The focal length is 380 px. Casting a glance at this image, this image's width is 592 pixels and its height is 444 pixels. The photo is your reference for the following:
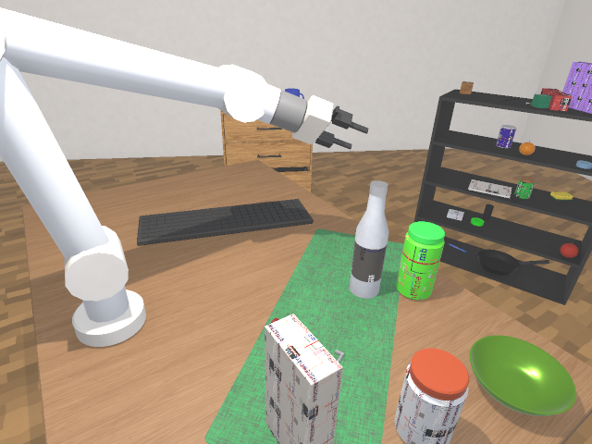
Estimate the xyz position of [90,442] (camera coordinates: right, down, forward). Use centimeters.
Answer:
(-26.4, 28.3, 49.0)

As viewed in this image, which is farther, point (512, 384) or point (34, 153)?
point (512, 384)

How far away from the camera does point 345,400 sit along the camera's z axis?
55.3 centimetres

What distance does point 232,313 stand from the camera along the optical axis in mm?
705

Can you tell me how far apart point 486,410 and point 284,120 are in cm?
56.0

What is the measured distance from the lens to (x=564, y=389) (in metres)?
0.548

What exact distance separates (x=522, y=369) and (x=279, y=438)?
397mm

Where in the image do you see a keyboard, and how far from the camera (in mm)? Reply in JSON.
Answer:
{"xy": [220, 221], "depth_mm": 976}

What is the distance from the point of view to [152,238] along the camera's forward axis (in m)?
0.897

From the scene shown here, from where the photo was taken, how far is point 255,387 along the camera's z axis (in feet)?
1.864

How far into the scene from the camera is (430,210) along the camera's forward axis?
8.037 ft

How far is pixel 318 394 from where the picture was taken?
14.94 inches

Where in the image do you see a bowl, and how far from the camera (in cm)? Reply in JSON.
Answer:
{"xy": [522, 376], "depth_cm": 59.4}

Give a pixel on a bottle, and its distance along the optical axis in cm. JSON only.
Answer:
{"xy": [370, 244], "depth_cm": 69.1}

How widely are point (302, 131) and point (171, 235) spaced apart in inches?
16.24

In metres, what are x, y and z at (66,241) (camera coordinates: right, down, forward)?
(-0.328, 0.028, 0.545)

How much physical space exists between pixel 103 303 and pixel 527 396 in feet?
2.180

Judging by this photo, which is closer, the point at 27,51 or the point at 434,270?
the point at 27,51

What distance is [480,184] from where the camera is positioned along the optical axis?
220.1 cm

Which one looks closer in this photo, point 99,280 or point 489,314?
point 99,280

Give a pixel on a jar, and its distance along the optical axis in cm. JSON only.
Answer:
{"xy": [420, 260], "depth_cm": 70.0}
